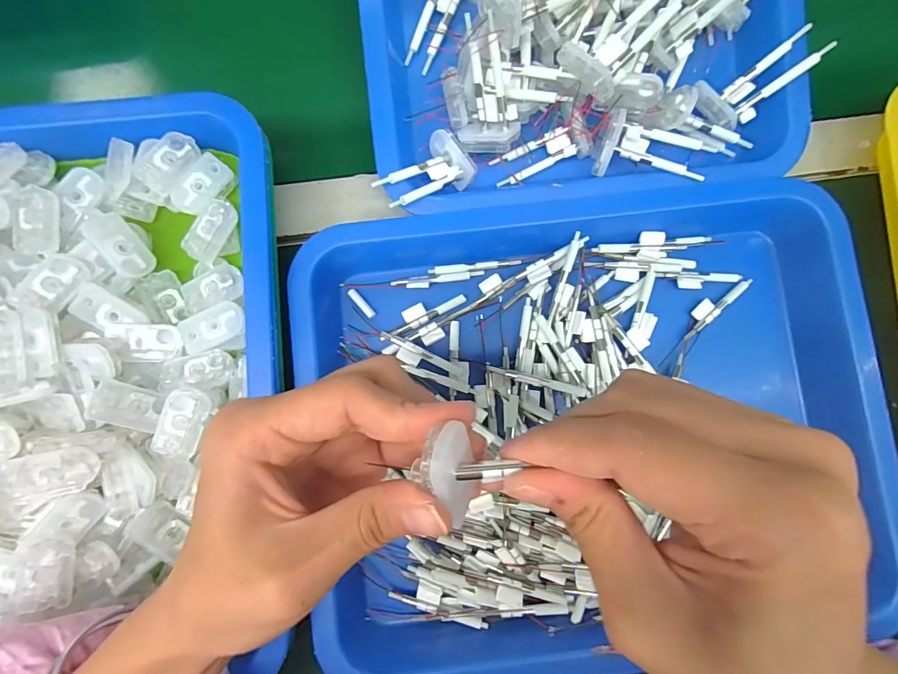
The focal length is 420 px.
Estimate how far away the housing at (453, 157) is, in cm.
26.4
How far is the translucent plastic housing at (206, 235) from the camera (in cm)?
24.7
